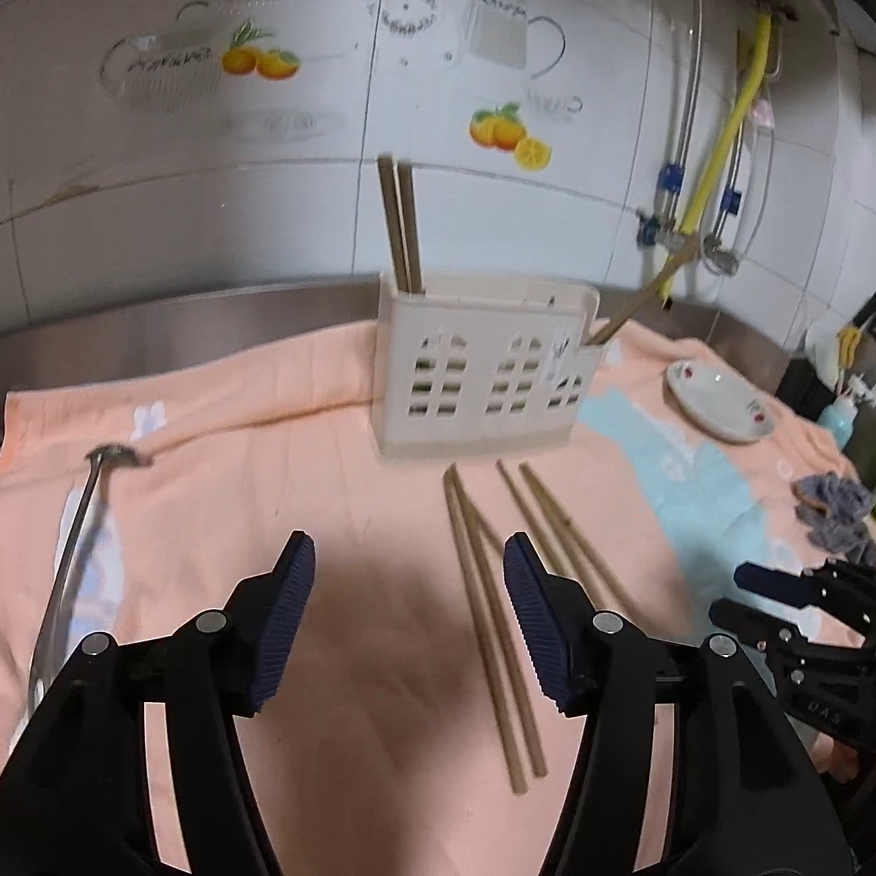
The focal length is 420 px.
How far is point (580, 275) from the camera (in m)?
0.46
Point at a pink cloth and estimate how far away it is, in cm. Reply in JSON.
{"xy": [377, 765], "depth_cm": 15.9}
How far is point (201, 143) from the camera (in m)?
0.24
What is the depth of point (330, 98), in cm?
25.5
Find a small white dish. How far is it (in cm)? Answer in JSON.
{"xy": [717, 399], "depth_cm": 49.1}
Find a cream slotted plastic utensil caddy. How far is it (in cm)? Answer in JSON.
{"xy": [485, 363], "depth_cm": 29.3}
